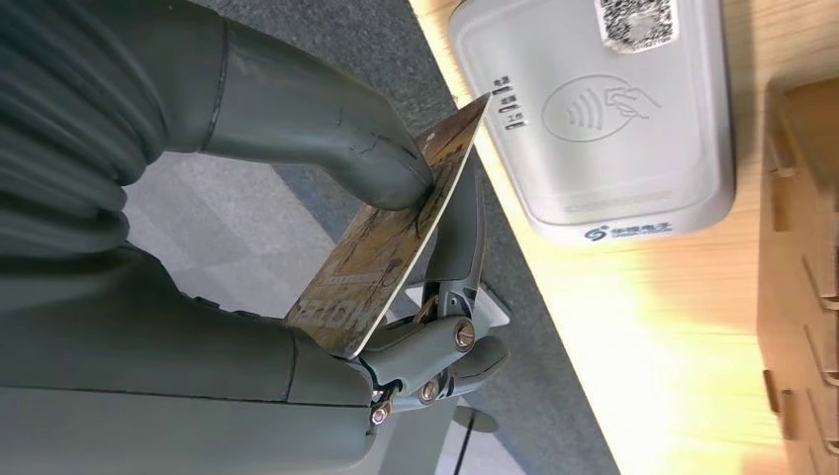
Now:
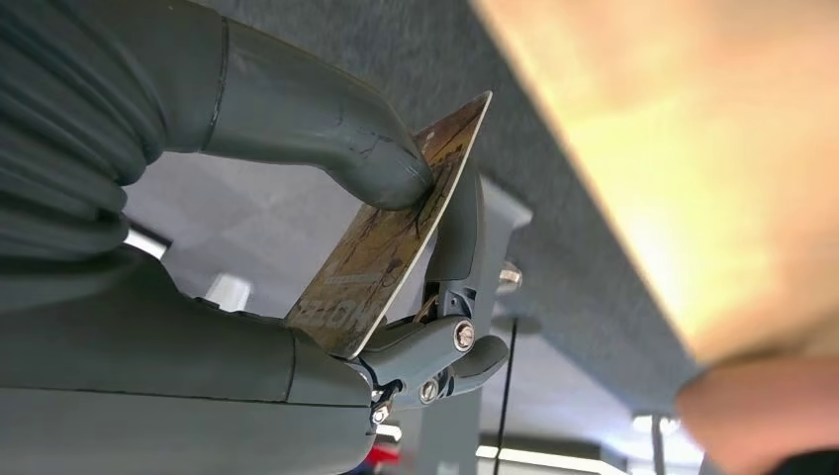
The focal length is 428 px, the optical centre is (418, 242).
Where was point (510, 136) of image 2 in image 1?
[503, 244]
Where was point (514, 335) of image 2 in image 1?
[470, 431]
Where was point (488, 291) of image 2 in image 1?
hidden
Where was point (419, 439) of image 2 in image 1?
out of view
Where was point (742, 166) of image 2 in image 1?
[679, 376]
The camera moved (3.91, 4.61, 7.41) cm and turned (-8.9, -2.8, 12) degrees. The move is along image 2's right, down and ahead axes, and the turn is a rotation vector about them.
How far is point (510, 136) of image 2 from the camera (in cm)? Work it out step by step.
Match in image 1: (503, 244)
Lens distortion: small
With the camera's turn undone = (503, 244) rotated by (8.9, 2.8, -12) degrees = (518, 157)
Shift in y = 157 − 136 = 21 px
Pixels from centre = 157 − 242 = -85 px
Depth = (focal length × move down − pixels from centre × move ahead) / shift = (428 × 4.61 − (-85) × 7.41) / 21 = (1973.08 − (-629.85)) / 21 = 2602.93 / 21 = 123.9 cm
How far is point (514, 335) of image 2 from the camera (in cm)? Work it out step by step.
Match in image 1: (470, 431)
Lens distortion: small
With the camera's turn undone = (470, 431) rotated by (8.9, 2.8, -12) degrees = (518, 342)
Shift in y = 342 − 335 = 7 px, too small to triangulate
Estimated depth ≈ 242.7 cm
